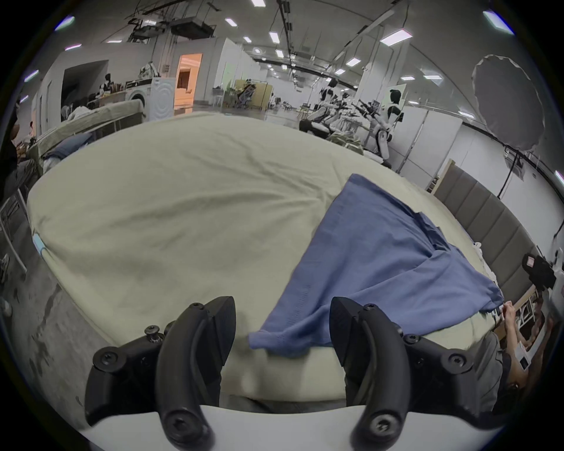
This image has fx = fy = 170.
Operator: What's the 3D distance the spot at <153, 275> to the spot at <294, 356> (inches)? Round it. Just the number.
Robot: 6
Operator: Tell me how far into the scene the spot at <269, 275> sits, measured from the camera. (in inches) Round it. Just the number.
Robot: 6
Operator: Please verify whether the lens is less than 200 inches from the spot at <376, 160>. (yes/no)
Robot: yes
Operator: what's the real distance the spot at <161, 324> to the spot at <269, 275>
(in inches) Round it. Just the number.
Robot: 4
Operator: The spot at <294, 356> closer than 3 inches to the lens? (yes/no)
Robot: no
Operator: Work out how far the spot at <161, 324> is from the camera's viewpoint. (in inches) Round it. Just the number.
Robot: 4
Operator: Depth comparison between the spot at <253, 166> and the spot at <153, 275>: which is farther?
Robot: spot at <253, 166>
